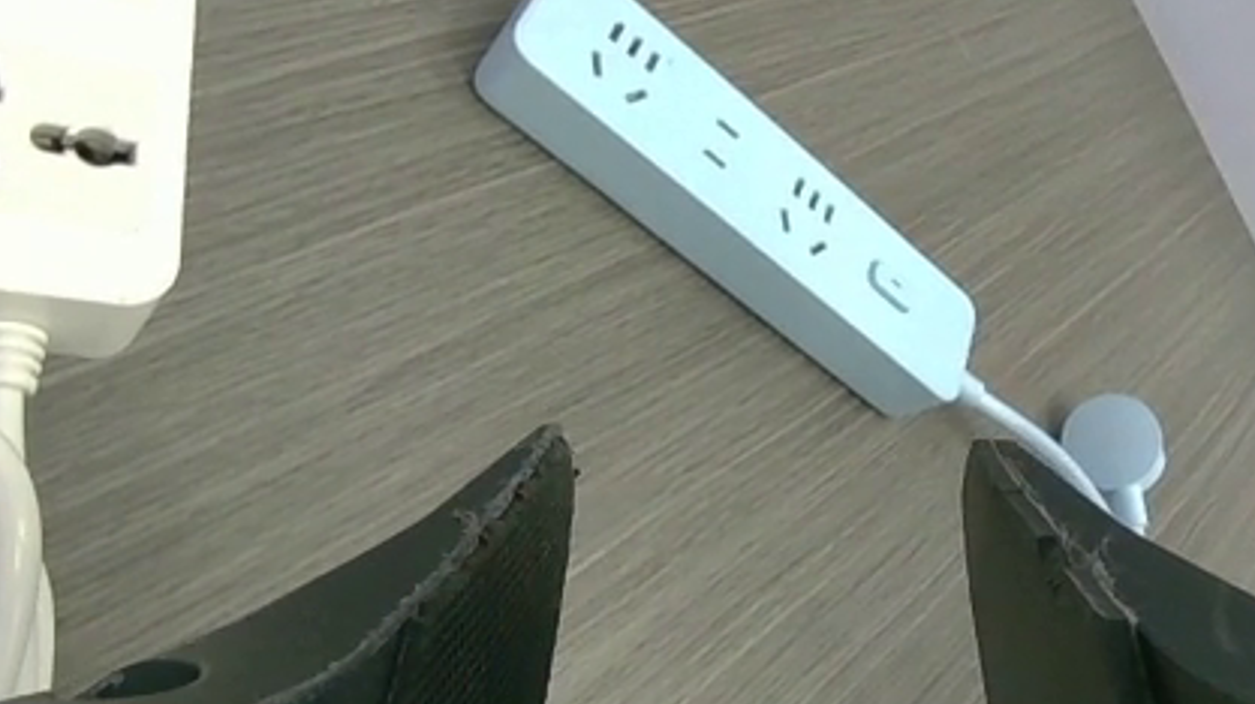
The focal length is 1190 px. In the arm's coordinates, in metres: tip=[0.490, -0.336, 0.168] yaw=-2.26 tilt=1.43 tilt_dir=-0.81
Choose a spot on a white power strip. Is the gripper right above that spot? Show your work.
White power strip: at (22, 203)
Going straight down, the gripper lands at: (337, 666)
Offset right in the picture ~ -0.083 m
Offset up in the picture ~ 0.063 m
Picture right, in the arm's axes = (cos(yaw), sin(yaw)) = (cos(-2.26), sin(-2.26)) = (-0.636, -0.772)
Picture up, in the arm's axes = (-sin(yaw), cos(yaw)) = (0.772, -0.636)
Move = offset right * picture right + offset up * picture up = -0.083 * (-0.636, -0.772) + 0.063 * (0.772, -0.636) = (0.101, 0.024) m
Target = tip + move = (0.490, -0.336) + (0.101, 0.024) = (0.591, -0.312) m
Distance to move = sqrt(0.101**2 + 0.024**2) = 0.104 m
Lined up (within 0.02 m)? 0.104 >= 0.02, so no
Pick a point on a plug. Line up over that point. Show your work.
Plug: at (582, 67)
Going straight down, the gripper lands at: (337, 666)
Offset right in the picture ~ 0.024 m
Offset up in the picture ~ 0.153 m
Picture right, in the arm's axes = (cos(yaw), sin(yaw)) = (cos(-2.26), sin(-2.26)) = (-0.636, -0.772)
Picture up, in the arm's axes = (-sin(yaw), cos(yaw)) = (0.772, -0.636)
Move = offset right * picture right + offset up * picture up = 0.024 * (-0.636, -0.772) + 0.153 * (0.772, -0.636) = (0.103, -0.116) m
Target = tip + move = (0.490, -0.336) + (0.103, -0.116) = (0.593, -0.452) m
Distance to move = sqrt(0.103**2 + (-0.116)**2) = 0.155 m
Lined up already (within 0.02 m)? 0.155 >= 0.02, so no
